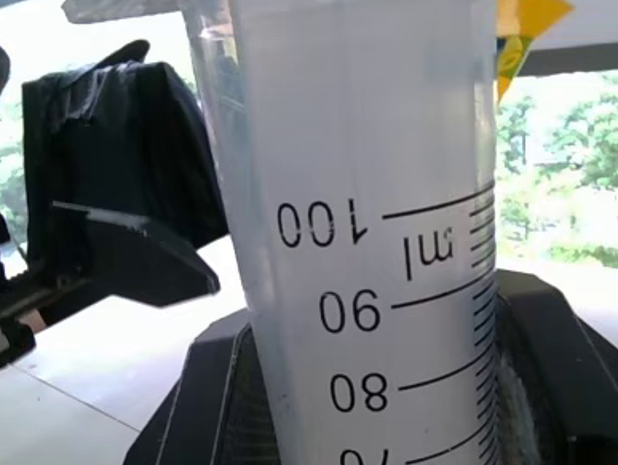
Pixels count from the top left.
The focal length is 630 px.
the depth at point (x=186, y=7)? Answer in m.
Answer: approximately 0.074 m
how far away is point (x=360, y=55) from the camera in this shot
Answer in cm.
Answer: approximately 6.9 cm
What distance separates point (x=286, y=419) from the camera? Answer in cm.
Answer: approximately 8.2 cm
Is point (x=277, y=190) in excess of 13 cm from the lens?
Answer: no
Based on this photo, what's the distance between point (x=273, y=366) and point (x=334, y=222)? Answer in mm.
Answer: approximately 22 mm
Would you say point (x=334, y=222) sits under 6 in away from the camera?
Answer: yes
